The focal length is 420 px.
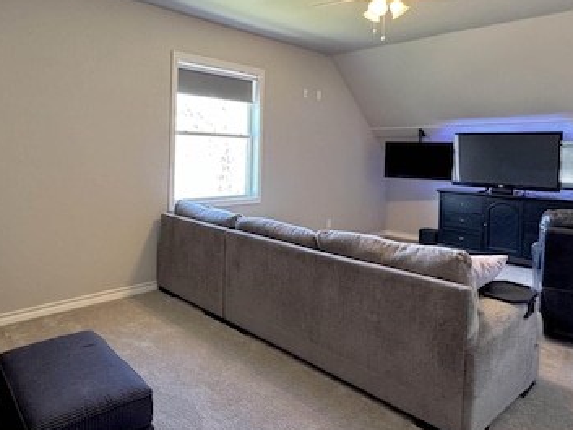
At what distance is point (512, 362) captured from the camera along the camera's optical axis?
2362 millimetres

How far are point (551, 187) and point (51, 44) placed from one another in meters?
5.32

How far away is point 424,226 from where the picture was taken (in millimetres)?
6622

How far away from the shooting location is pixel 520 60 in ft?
14.7

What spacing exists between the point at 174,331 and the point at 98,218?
3.73ft

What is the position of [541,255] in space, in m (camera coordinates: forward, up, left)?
(3.28, -0.24, -1.72)

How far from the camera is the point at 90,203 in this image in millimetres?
3234

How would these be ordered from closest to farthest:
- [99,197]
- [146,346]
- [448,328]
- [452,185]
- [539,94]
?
[448,328] < [146,346] < [99,197] < [539,94] < [452,185]

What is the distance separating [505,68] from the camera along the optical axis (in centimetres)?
463

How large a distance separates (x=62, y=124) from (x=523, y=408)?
340 cm

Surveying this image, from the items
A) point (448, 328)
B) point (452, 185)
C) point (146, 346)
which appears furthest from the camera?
point (452, 185)

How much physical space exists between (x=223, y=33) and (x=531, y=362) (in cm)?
356

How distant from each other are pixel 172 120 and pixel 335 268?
7.03 ft

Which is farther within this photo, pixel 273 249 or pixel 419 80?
pixel 419 80

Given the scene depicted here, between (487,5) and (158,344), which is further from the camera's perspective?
(487,5)

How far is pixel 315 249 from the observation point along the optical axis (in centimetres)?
263

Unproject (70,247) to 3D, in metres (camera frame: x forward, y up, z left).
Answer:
(3.16, -0.25, 1.73)

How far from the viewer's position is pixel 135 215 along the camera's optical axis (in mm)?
3547

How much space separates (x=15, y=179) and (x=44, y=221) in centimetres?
39

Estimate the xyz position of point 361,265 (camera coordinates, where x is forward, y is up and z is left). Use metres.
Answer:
(2.35, -0.24, -0.37)

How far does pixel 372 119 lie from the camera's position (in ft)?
20.2

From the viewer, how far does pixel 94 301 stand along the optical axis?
3348mm
